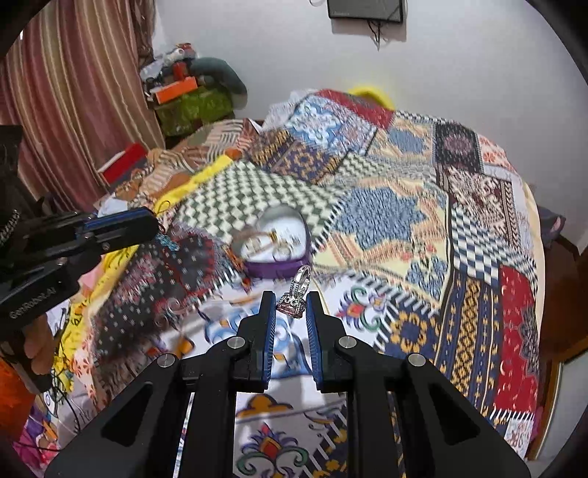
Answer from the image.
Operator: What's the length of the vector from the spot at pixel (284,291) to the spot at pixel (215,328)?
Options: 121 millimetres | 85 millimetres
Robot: 85 millimetres
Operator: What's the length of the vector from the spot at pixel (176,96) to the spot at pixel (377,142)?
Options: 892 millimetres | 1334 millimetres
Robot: 1334 millimetres
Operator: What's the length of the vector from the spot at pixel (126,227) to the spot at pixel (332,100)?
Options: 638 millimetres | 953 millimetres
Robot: 638 millimetres
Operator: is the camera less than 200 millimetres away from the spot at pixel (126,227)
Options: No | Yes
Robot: Yes
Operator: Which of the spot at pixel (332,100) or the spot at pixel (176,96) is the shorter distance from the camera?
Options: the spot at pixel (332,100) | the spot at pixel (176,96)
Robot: the spot at pixel (332,100)
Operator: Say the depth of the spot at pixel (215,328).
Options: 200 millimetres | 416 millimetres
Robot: 200 millimetres
